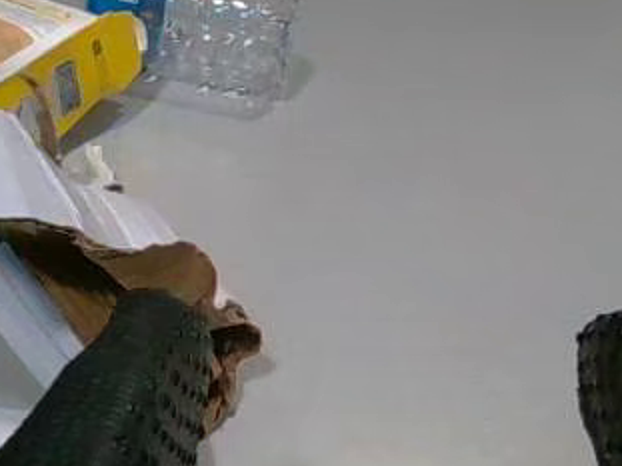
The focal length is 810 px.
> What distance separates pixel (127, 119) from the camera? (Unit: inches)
Close to 12.6 in.
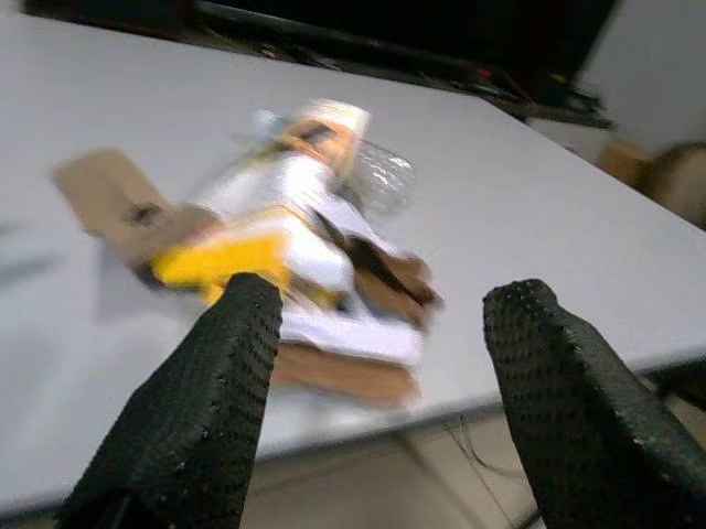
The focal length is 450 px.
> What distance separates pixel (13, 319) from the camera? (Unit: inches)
Close to 8.0 in.
